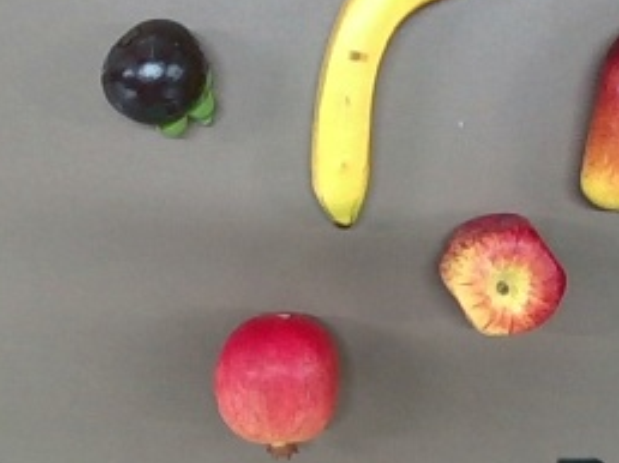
The estimated depth of the surface at column 569, row 404 from the camera is 24 inches.
The Euclidean distance from the surface at column 569, row 404 to the surface at column 10, row 53 measures 16 inches.
From the lens, the surface at column 353, row 257 is about 23 inches away.
